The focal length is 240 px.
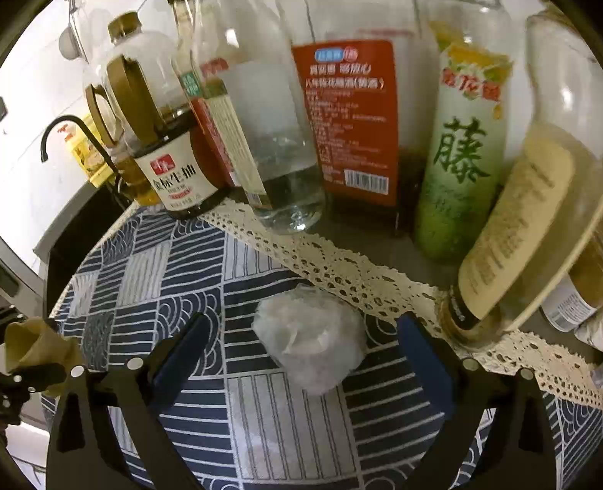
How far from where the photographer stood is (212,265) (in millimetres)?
201

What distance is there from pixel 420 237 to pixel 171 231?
258 millimetres

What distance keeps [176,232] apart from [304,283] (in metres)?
0.171

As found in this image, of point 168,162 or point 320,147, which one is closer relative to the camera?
point 320,147

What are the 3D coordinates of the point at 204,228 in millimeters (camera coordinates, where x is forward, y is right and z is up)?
(239, -104, 18)

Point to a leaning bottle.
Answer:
(527, 227)

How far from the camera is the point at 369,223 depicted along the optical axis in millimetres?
176

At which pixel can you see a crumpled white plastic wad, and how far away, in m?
[309, 341], 0.103 m

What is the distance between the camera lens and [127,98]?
13.4 centimetres

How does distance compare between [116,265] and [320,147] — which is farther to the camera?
[116,265]

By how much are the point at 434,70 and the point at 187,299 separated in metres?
0.236

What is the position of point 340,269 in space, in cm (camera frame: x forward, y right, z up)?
(17.0, 2.8, -1.8)

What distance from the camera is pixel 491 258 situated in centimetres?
7.4

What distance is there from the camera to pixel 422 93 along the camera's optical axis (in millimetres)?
91

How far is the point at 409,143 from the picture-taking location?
118 mm

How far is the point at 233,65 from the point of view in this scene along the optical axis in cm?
10.1

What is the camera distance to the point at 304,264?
180 mm

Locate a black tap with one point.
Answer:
[95,141]

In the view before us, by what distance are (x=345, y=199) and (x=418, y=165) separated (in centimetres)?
6.0

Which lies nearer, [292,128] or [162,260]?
[292,128]
